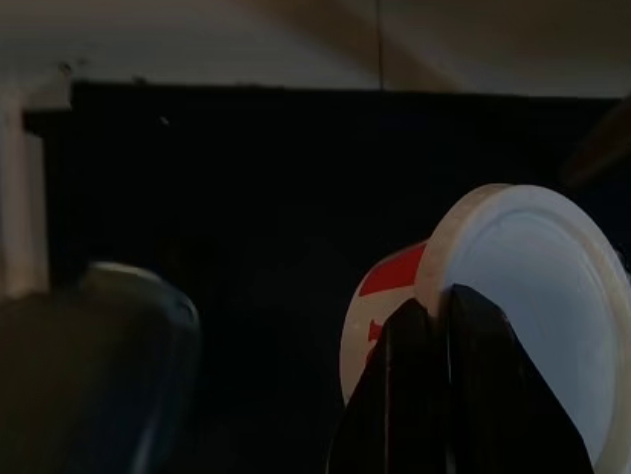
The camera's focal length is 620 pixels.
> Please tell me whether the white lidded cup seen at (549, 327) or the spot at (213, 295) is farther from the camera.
spot at (213, 295)
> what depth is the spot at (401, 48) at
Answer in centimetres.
54.5
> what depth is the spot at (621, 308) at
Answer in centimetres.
14.3
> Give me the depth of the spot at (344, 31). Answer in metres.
0.540
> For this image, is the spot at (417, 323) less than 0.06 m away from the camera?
No
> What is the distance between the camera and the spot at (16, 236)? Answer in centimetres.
48.0
